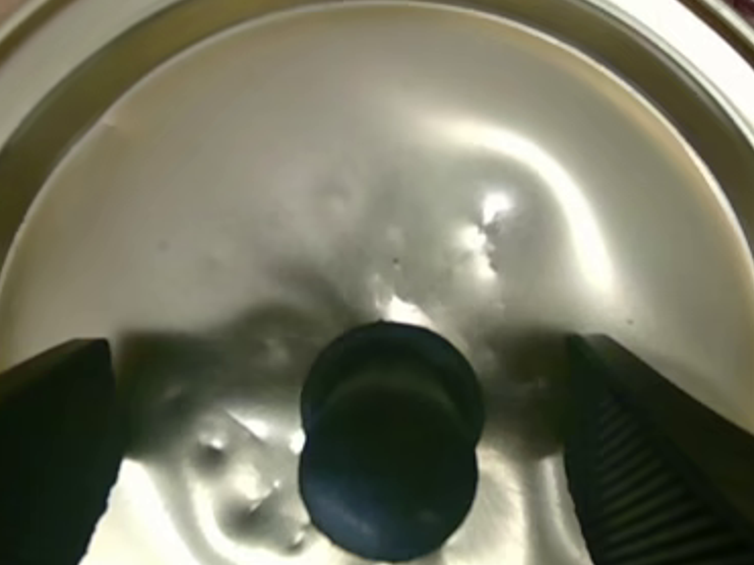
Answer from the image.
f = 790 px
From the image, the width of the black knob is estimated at 0.022 m.
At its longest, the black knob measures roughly 0.034 m.
